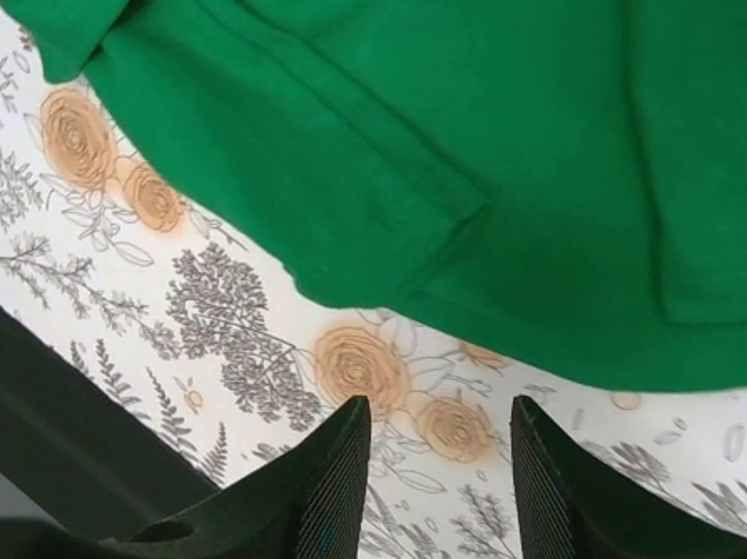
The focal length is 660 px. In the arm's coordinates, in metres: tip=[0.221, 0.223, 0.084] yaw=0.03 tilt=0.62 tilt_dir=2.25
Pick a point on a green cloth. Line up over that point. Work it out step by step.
Green cloth: pixel (629, 151)
Where the gripper would land: (518, 320)
Gap right in the picture ≈ 0.027 m
Gap up in the picture ≈ 0.051 m
Picture right, in the arm's axes = (cos(yaw), sin(yaw)) = (cos(0.03), sin(0.03)) = (1.000, 0.030)
Picture up, in the arm's axes = (-sin(yaw), cos(yaw)) = (-0.030, 1.000)
Move = gap right × picture right + gap up × picture up = 0.027 × (1.000, 0.030) + 0.051 × (-0.030, 1.000) = (0.025, 0.052) m
Goal = tip + move = (0.221, 0.223) + (0.025, 0.052) = (0.246, 0.275) m
Distance to move = √(0.025² + 0.052²) = 0.058 m
Already lined up (within 0.02 m)? 0.058 ≥ 0.02, so no
